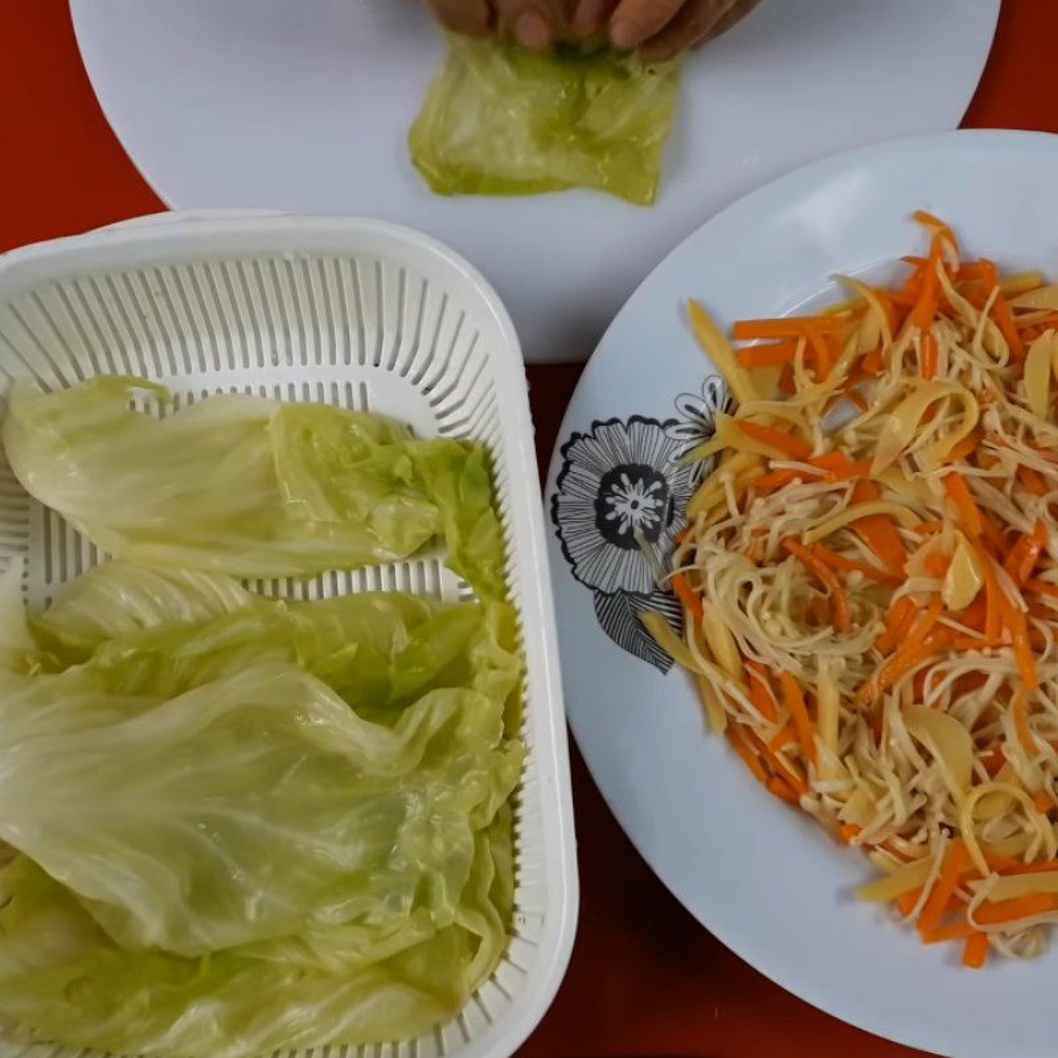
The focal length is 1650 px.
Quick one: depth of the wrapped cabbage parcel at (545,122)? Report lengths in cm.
48.0 cm

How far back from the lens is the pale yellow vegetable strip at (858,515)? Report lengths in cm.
44.7 cm

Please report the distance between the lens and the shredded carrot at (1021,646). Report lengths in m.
0.433 m

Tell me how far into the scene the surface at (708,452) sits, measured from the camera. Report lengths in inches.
17.6 in

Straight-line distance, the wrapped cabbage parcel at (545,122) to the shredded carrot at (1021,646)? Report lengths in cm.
20.0 cm

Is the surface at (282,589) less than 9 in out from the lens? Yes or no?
no

